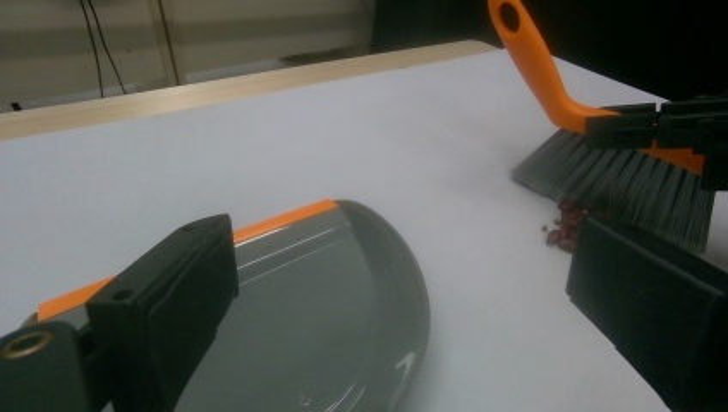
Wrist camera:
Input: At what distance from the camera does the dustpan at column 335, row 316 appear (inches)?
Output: 8.1 in
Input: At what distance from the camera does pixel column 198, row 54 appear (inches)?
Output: 53.6 in
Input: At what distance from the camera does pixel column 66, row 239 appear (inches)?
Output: 9.0 in
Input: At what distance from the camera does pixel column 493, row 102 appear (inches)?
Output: 17.8 in
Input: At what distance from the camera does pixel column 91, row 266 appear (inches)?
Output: 8.5 in
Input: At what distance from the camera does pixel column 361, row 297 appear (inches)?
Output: 8.5 in
